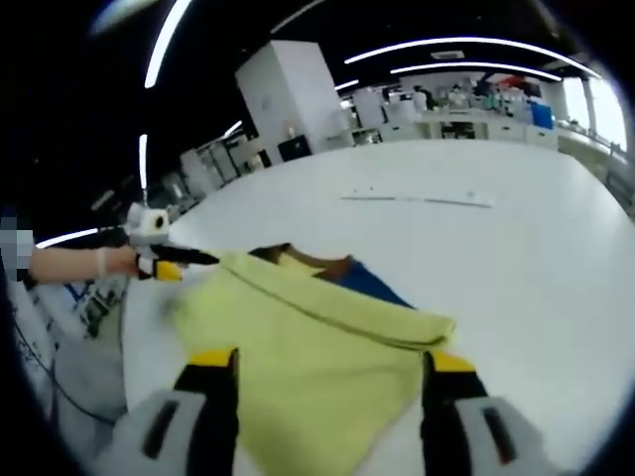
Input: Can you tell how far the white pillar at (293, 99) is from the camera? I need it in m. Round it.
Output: ~2.1 metres
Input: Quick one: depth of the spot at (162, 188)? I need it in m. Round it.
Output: ~4.1 metres
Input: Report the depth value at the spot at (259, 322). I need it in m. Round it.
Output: ~0.2 metres
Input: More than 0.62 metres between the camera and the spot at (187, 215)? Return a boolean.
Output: true
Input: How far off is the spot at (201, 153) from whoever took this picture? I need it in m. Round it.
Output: ~4.7 metres
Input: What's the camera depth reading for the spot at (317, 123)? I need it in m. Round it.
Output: ~2.4 metres
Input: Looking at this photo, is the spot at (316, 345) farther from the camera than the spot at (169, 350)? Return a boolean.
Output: false
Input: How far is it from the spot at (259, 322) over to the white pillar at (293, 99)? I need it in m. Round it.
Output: ~2.8 metres
